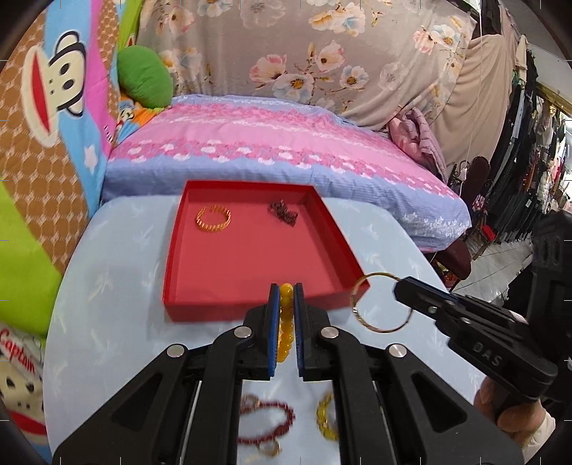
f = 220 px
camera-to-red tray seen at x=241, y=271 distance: 29.5 cm
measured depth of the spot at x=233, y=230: 35.2 cm
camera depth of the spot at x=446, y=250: 97.1 cm
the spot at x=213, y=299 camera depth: 25.3 cm
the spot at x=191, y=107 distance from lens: 76.5 cm
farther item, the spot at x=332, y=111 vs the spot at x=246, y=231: the spot at x=332, y=111
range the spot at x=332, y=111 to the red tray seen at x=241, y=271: 119.6 cm
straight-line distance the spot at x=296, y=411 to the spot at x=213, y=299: 16.5 cm
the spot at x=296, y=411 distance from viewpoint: 17.2 cm
